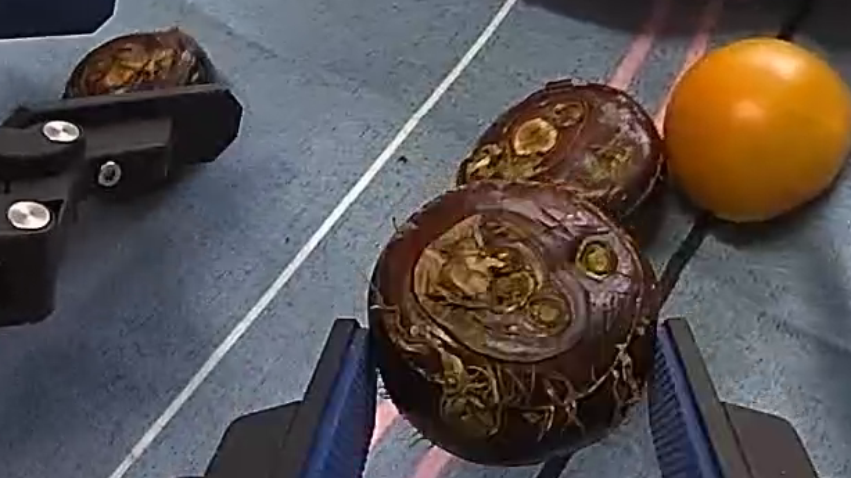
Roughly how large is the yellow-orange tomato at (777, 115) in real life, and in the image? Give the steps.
True span: about 4.0 cm
Endpoints: (672, 181), (842, 76)
Span in the image = sqrt((842 - 672)^2 + (181 - 76)^2) = 200 px
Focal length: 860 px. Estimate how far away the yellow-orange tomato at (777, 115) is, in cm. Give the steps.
Depth = focal length * true span / span in the image = 860 * 4.0 / 200 = 17.2 cm
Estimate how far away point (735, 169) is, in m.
0.159
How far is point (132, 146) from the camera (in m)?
0.156
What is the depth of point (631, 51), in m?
0.207
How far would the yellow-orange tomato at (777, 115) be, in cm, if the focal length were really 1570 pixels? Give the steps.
Depth = focal length * true span / span in the image = 1570 * 4.0 / 200 = 31.4 cm
